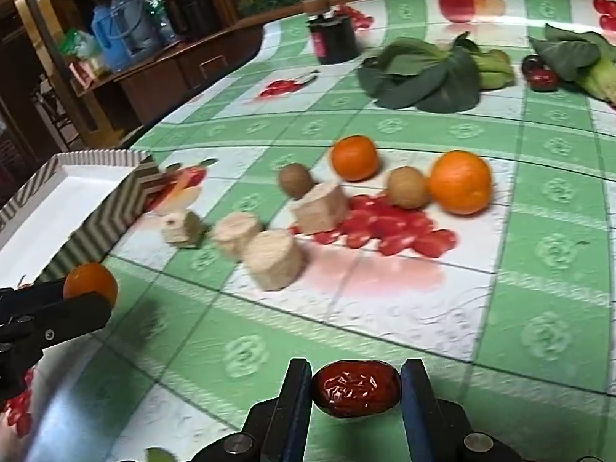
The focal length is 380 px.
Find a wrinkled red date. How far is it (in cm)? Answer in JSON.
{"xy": [357, 387], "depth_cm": 11.1}
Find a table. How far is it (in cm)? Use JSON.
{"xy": [562, 269], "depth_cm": 15.8}
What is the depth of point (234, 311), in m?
0.189
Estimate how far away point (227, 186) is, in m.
0.274
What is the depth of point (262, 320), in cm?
18.1
